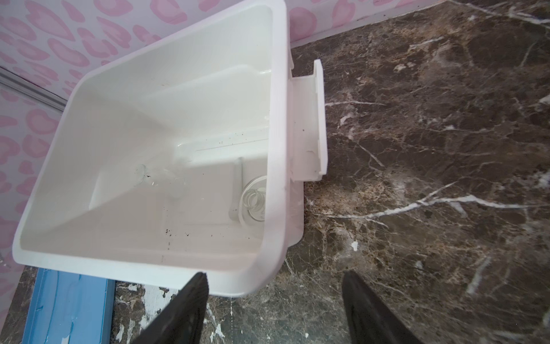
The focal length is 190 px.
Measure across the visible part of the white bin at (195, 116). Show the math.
Real size ≈ 23.0 cm
Edges: (157, 285), (199, 22)
Size in pixels = sqrt((199 - 157)^2 + (285 - 22)^2) = 266 px
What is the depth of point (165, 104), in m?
0.300
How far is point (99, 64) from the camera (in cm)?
48.9
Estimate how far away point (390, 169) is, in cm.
25.6
